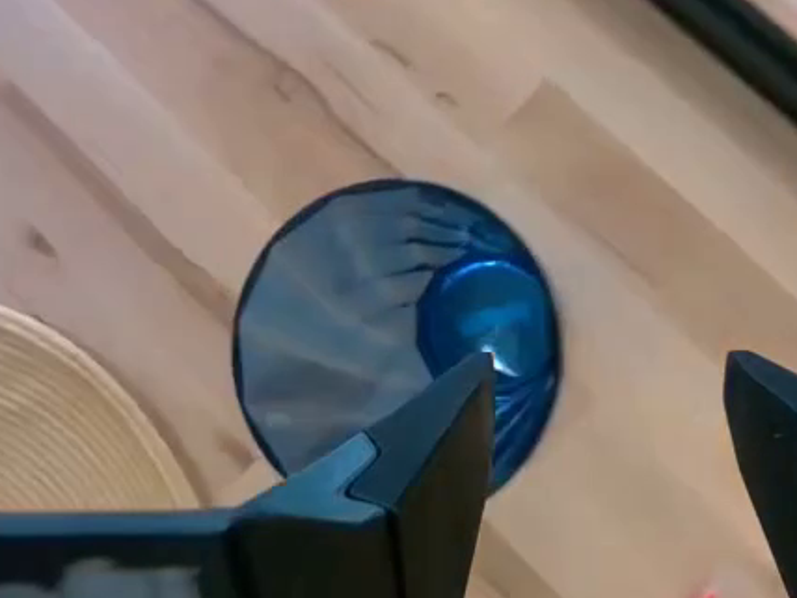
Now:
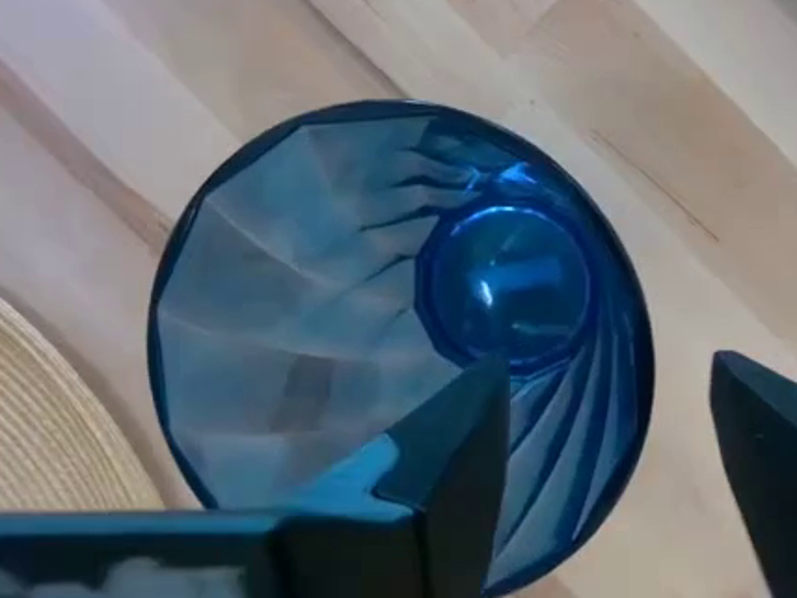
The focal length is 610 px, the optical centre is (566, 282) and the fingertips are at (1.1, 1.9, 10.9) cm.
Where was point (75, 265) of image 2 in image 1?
[147, 328]
